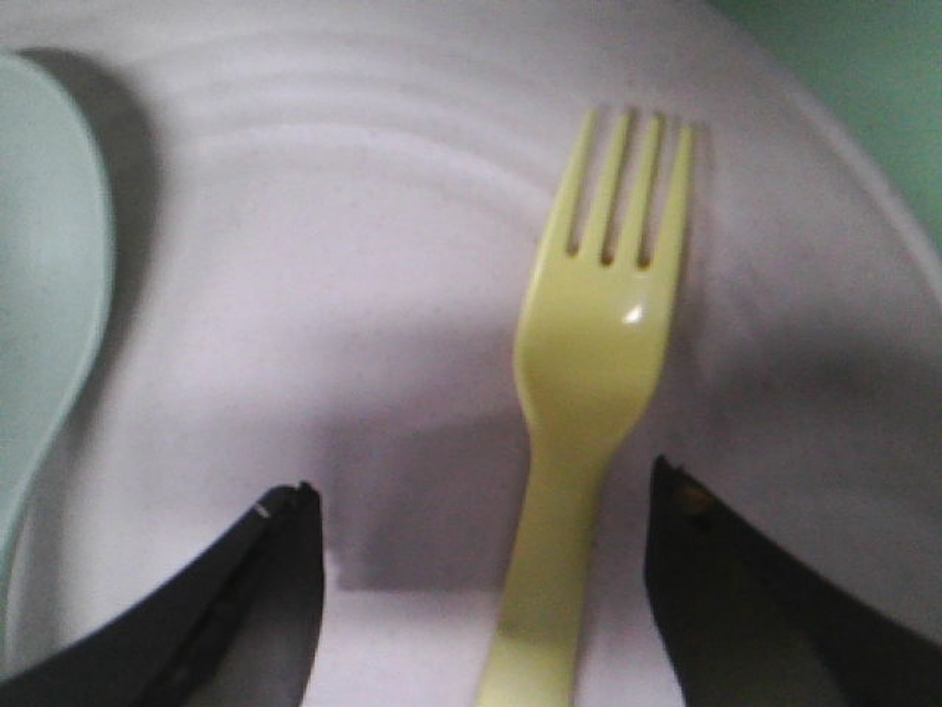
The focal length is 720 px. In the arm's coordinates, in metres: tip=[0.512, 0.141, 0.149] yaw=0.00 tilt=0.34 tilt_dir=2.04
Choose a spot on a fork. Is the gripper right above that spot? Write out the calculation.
Fork: pixel (593, 327)
Spot straight below the gripper: (501, 499)
Offset right in the picture: about 0.018 m
Offset up in the picture: about 0.032 m
Picture right, in the arm's axes = (cos(yaw), sin(yaw)) = (cos(0.00), sin(0.00)) = (1.000, 0.000)
Picture up, in the arm's axes = (-sin(yaw), cos(yaw)) = (0.000, 1.000)
Move = offset right * picture right + offset up * picture up = 0.018 * (1.000, 0.000) + 0.032 * (0.000, 1.000) = (0.018, 0.032) m
Target = tip + move = (0.512, 0.141) + (0.018, 0.032) = (0.530, 0.173) m
Length of the move = sqrt(0.018^2 + 0.032^2) = 0.037 m
Lined up (within 0.02 m)? 0.037 >= 0.02, so no
